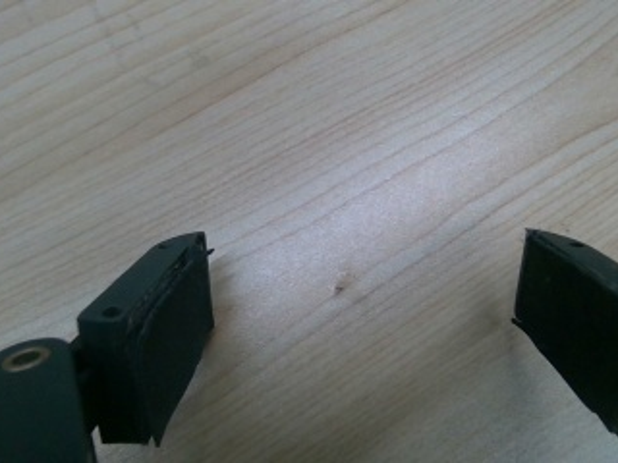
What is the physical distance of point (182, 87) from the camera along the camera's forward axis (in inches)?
4.97

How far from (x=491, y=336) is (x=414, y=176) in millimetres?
47

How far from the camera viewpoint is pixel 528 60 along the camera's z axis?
0.13 m

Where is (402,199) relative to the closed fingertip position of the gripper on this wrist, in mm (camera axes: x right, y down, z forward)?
(13, -16, 3)

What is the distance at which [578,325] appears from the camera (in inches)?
2.82

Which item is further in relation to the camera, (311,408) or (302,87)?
(302,87)

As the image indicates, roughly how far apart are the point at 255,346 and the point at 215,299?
0.02m

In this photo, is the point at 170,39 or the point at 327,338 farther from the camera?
the point at 170,39

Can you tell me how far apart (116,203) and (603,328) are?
0.11 metres

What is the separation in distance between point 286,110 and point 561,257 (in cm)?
8.3

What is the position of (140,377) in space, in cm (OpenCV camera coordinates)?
(-2.5, 2.2, 6.3)

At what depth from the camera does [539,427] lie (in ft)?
0.32

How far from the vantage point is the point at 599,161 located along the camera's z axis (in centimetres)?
11.9

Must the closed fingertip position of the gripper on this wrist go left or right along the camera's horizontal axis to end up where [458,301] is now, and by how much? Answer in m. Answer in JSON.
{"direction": "right", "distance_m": 0.026}

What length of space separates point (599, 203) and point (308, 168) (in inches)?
3.27

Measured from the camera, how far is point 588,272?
69mm

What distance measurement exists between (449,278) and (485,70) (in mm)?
68

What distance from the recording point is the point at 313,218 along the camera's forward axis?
4.50 inches

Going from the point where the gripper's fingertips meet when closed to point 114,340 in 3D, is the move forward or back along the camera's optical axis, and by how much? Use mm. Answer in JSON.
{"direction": "back", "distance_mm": 53}

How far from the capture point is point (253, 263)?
0.363ft

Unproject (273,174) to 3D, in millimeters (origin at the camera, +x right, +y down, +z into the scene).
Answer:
(-10, -16, 118)

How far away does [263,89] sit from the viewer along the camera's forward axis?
0.414 feet

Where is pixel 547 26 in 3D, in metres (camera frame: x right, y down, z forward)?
(0.078, -0.067, 0.134)

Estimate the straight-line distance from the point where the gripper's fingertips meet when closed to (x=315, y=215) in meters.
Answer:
0.02

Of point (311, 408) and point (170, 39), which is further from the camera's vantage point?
point (170, 39)
